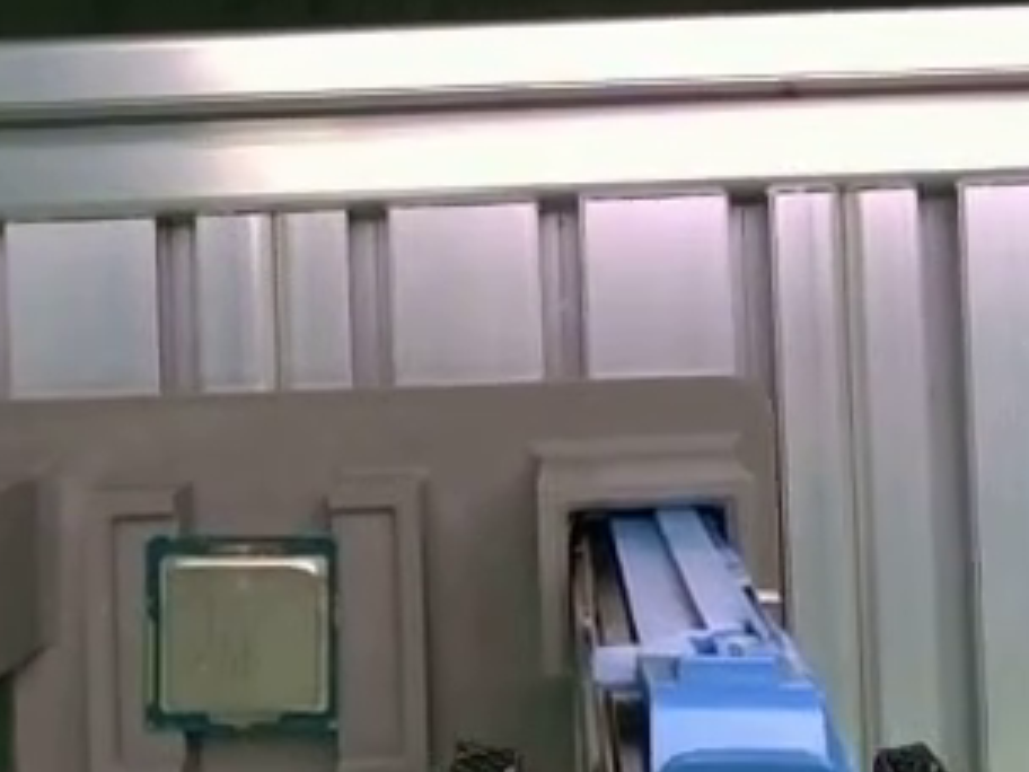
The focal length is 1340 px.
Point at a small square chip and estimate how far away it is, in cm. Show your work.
Pixel: (245, 617)
Edges: (240, 540), (240, 729)
Span in pixels = 729 − 540 = 189 px
Physical span ≈ 3.6 cm
Distance = focal length × physical span / span in pixels = 1340 × 3.6 / 189 = 25.5 cm
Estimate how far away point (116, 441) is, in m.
0.266
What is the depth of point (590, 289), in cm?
27.9
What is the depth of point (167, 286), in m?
0.276
